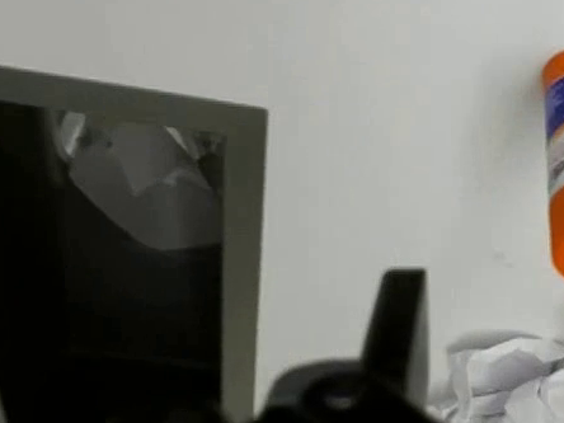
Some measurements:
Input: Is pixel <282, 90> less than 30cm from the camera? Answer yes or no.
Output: no
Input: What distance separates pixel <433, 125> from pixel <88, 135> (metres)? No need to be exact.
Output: approx. 0.16m
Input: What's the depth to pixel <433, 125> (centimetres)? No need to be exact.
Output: approx. 40cm
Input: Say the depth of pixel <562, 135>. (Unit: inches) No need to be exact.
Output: approx. 13in
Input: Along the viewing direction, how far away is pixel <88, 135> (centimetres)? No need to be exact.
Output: approx. 45cm
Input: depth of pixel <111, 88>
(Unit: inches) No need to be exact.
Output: approx. 17in
